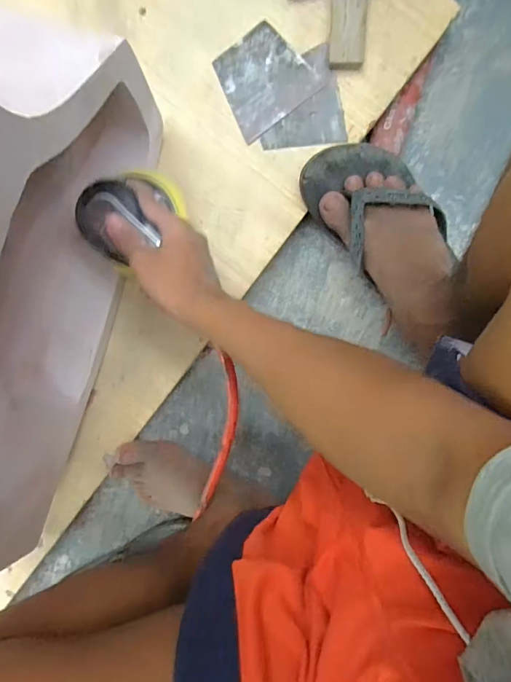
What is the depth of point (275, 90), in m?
0.511
